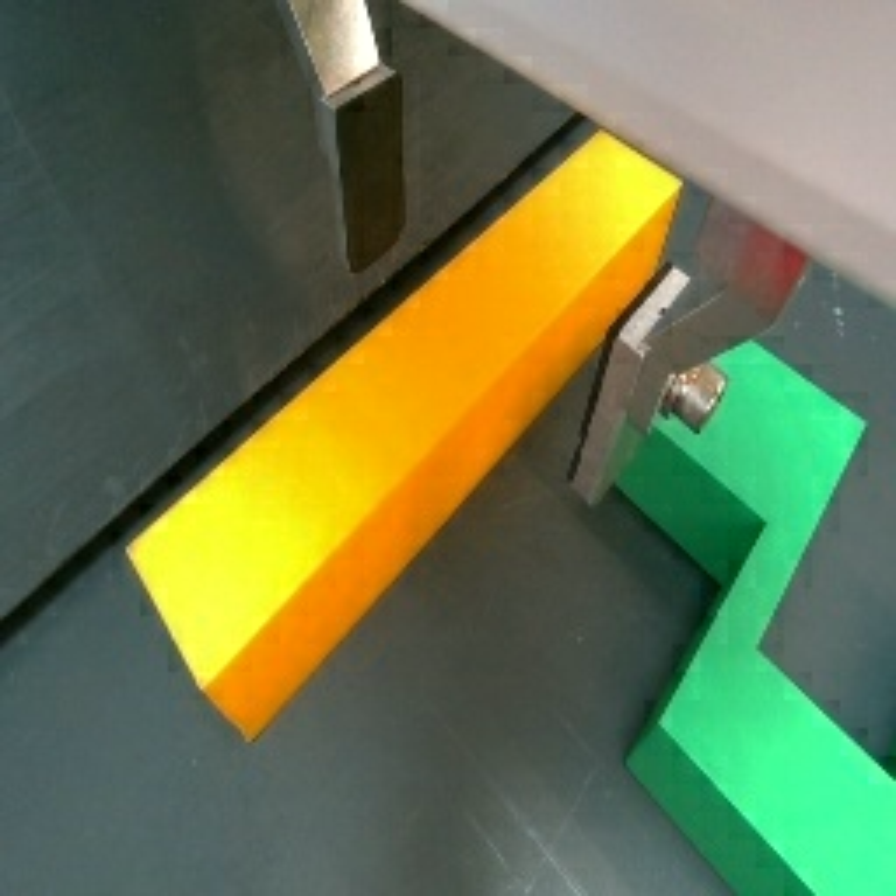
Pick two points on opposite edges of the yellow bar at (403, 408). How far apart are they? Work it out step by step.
Real size: about 5.4 cm
Opposite edges: (345, 357), (482, 477)
Size in pixels = sqrt((482 - 345)^2 + (477 - 357)^2) = 182 px
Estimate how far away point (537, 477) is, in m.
0.187
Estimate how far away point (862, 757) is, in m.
0.119
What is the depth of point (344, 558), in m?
0.140
